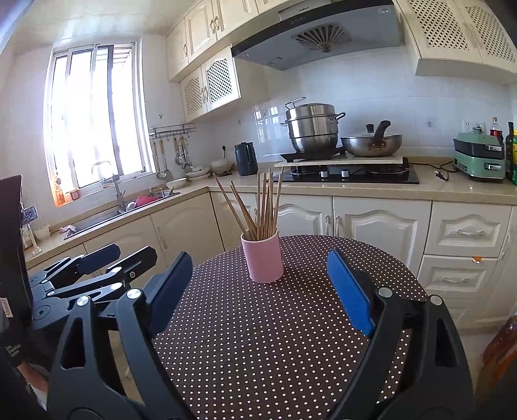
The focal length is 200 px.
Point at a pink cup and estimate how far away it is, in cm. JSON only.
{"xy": [264, 263], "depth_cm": 40.5}
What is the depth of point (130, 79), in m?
1.279
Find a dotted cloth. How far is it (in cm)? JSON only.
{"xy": [245, 349], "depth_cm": 25.4}
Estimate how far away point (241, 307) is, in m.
0.355
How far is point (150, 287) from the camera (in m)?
0.080
